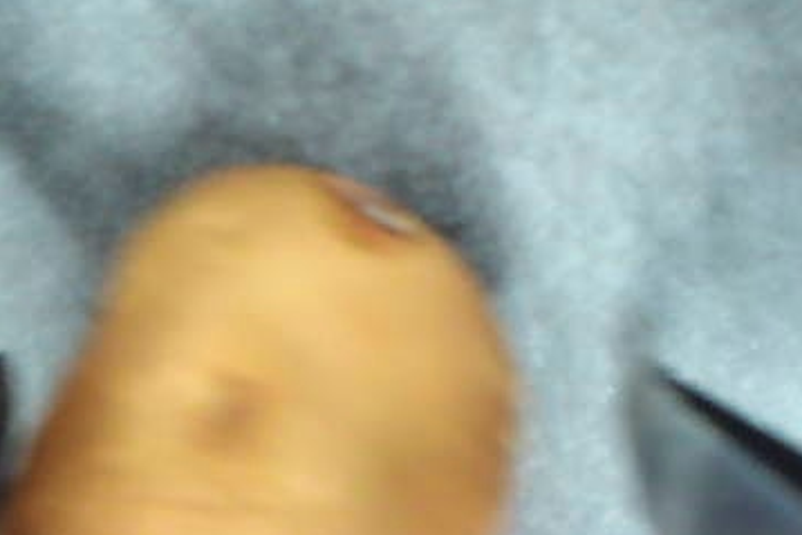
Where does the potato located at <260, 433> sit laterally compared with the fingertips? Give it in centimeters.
0.8 cm left
